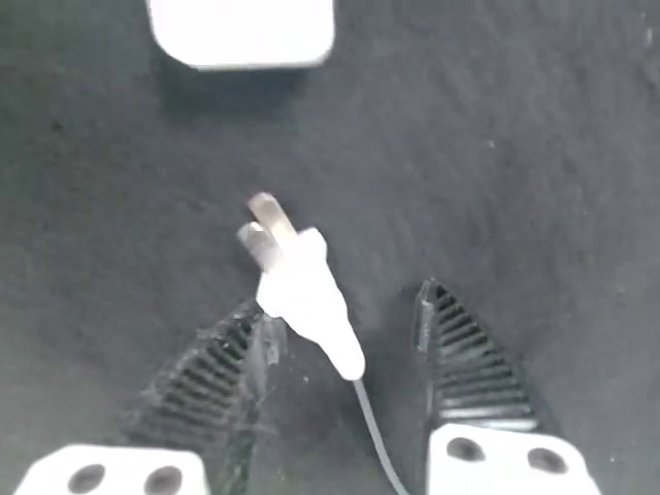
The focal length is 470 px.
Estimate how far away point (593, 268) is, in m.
0.129
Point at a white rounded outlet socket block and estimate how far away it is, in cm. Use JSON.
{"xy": [211, 35], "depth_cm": 9.6}
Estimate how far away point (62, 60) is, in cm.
9.9
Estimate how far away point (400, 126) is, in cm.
11.0
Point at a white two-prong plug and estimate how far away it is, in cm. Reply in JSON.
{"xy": [299, 293], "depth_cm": 11.3}
